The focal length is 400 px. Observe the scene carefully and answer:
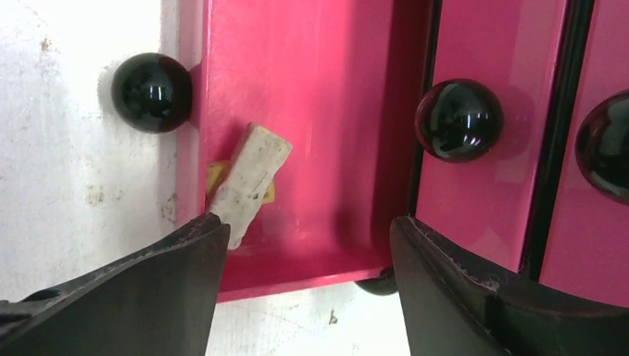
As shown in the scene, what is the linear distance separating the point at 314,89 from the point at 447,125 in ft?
0.283

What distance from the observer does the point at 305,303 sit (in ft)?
0.819

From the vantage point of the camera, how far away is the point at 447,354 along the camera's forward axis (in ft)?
0.290

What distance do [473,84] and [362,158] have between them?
0.304ft

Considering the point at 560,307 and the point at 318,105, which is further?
the point at 318,105

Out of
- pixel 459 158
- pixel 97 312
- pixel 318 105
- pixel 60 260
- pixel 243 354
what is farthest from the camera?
pixel 243 354

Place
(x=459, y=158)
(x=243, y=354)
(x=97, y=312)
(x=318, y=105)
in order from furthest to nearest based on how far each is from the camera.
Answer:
(x=243, y=354)
(x=318, y=105)
(x=459, y=158)
(x=97, y=312)

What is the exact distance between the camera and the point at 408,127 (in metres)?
0.231

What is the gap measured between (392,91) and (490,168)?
93 mm

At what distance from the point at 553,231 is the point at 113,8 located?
0.182 metres

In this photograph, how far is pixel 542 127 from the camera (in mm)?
129

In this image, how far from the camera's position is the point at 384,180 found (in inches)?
9.17

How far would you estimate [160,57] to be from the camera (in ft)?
0.489

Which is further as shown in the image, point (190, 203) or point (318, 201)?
point (318, 201)

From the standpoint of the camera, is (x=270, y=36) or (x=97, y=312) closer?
(x=97, y=312)

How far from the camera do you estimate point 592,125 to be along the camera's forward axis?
102mm

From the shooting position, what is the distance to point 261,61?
0.617 ft

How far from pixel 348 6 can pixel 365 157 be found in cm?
8.0

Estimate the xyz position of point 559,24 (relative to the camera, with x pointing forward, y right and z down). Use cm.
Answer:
(12.3, 7.7, -4.8)

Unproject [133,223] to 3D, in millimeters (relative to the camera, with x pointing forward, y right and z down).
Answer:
(183, -82, 21)

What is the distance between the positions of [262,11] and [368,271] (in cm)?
13.7

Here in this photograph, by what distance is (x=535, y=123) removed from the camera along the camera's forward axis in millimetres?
131

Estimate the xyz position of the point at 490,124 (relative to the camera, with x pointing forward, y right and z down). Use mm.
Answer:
(136, 60, -18)
